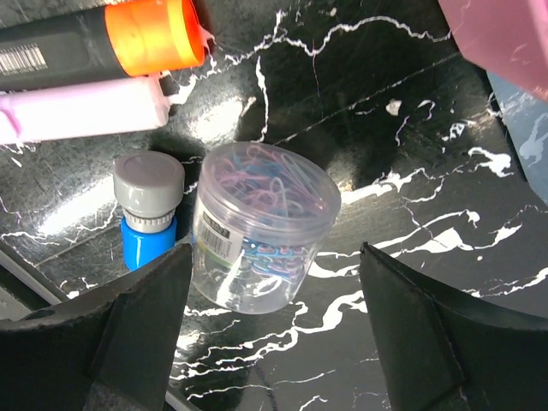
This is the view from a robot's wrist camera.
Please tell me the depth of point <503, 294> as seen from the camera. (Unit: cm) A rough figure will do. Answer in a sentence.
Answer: The distance from the camera to point <503, 294> is 19 centimetres.
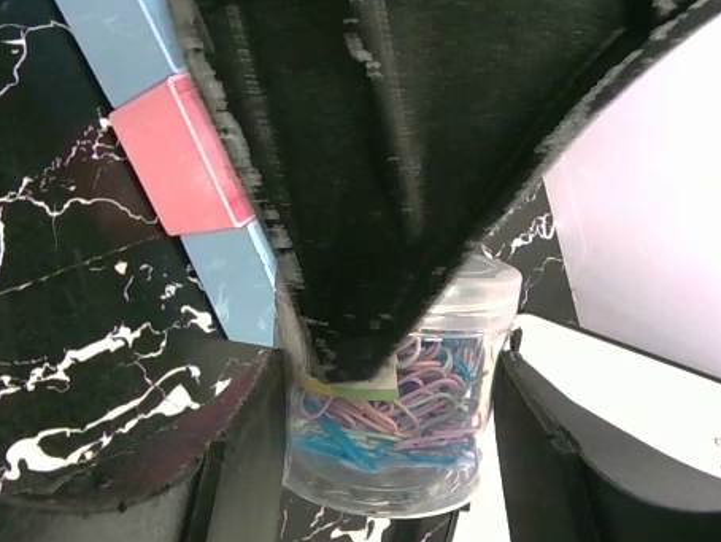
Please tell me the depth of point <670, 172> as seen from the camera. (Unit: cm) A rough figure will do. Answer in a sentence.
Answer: The distance from the camera to point <670, 172> is 55 centimetres.
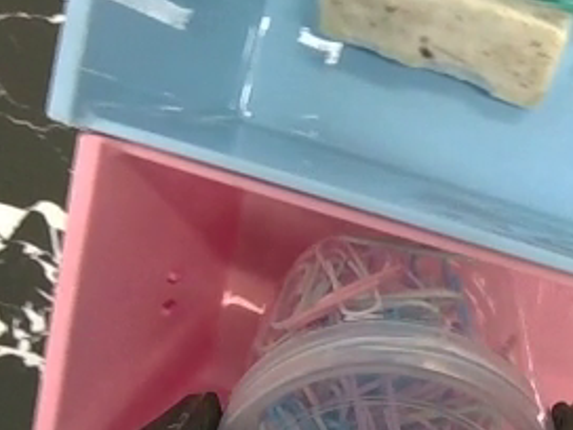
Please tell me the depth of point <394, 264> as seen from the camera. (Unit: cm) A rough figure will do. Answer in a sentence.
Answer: The distance from the camera to point <394, 264> is 15 centimetres.
